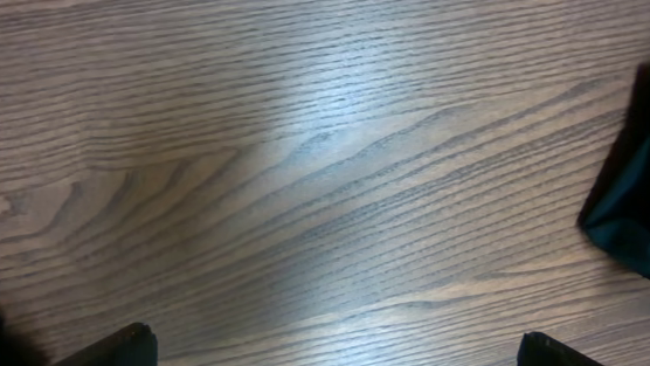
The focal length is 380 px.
### how far to the black garment at pixel (645, 222) from the fingertips
Use metres. Digits only.
0.272

